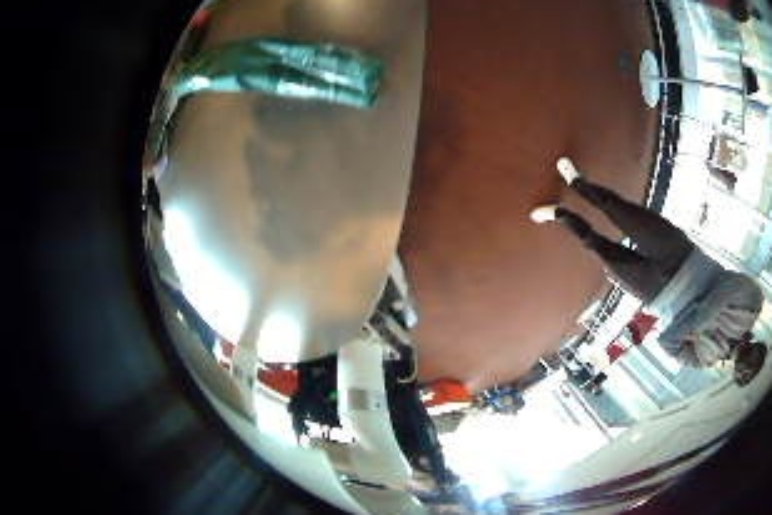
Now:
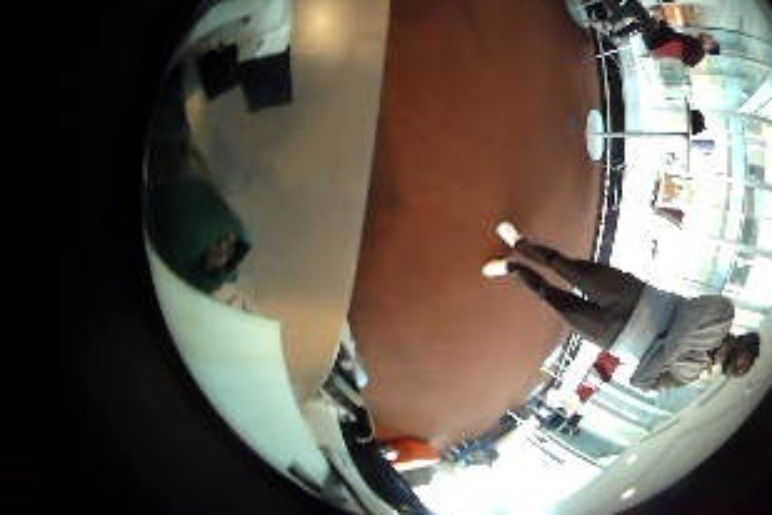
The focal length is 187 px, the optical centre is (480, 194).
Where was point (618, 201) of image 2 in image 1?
[673, 154]
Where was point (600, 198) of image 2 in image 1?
[656, 147]
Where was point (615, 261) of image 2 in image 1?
[666, 215]
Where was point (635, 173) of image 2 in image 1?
[691, 127]
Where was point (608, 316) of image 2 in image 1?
[653, 269]
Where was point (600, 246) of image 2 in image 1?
[653, 198]
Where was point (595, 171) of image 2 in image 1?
[652, 116]
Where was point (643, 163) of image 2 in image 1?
[699, 117]
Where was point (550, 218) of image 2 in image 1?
[602, 164]
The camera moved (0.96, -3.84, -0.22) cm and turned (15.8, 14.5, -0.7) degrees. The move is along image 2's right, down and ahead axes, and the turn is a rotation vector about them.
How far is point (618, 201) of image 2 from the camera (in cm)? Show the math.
Same point in image 1: (673, 154)
Lens distortion: too large to triangulate
Depth by eye ≈ 210.2 cm
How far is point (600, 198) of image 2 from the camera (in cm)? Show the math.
Same point in image 1: (656, 147)
Lens distortion: too large to triangulate
Depth by eye ≈ 226.5 cm
